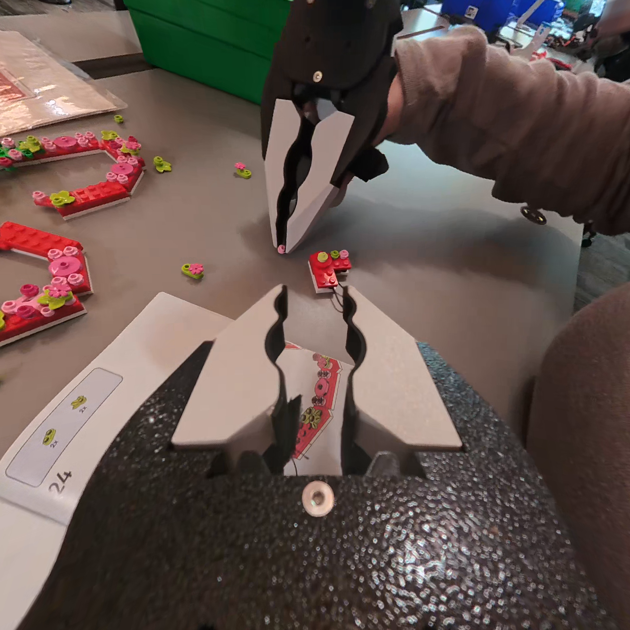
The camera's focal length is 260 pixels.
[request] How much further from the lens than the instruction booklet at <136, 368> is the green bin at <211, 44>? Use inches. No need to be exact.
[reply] 6 in.
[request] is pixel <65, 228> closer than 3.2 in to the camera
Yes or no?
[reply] No.
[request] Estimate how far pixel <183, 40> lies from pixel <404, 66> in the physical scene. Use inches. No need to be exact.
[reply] 11 in.
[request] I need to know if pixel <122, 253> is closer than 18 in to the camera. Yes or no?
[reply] Yes.
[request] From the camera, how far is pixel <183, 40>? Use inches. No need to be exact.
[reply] 12 in.
